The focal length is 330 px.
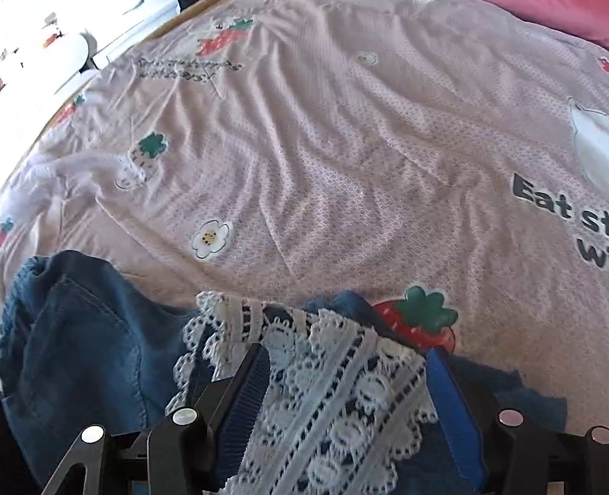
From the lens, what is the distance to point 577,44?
28.1 centimetres

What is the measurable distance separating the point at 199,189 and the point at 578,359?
0.305m

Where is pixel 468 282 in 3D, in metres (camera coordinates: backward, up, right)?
(-0.182, -0.021, 0.098)

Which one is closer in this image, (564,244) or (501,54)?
(564,244)

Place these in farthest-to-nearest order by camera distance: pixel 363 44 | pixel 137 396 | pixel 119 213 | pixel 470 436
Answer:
1. pixel 363 44
2. pixel 119 213
3. pixel 137 396
4. pixel 470 436

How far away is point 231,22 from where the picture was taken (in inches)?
18.91

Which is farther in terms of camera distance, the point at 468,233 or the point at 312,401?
the point at 468,233

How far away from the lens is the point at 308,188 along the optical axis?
0.796 ft

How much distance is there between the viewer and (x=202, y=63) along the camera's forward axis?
0.403 metres

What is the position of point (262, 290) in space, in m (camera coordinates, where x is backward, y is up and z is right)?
(-0.211, -0.027, -0.027)

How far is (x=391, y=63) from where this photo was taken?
311 mm

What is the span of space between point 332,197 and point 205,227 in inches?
3.86

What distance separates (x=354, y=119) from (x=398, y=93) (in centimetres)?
5.6

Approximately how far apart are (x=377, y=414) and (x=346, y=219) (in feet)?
0.456

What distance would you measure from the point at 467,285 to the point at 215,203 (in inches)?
7.63

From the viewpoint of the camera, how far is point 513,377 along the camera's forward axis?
0.139 meters

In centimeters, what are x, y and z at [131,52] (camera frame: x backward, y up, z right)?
(-50.8, 38.5, -35.3)

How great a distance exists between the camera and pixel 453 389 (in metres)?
0.074

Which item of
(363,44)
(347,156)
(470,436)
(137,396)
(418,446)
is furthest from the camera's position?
(363,44)

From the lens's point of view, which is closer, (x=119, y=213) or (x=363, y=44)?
(x=119, y=213)

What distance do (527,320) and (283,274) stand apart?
0.511 ft

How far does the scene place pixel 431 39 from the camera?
325 mm

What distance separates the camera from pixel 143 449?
0.202 feet
